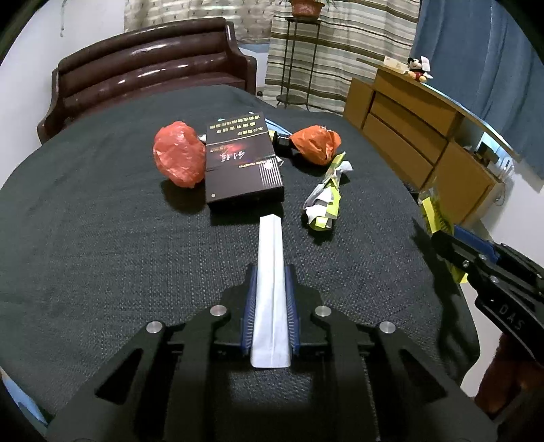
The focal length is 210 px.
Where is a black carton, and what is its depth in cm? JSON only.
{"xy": [241, 159], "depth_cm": 13.9}
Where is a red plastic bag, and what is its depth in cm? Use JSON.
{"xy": [179, 157], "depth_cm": 12.9}
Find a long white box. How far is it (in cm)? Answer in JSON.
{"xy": [270, 272], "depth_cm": 10.8}
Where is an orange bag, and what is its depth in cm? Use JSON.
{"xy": [316, 142], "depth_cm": 16.9}
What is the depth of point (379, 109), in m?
1.111
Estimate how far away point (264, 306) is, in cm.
9.5
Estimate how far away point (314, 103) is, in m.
1.786
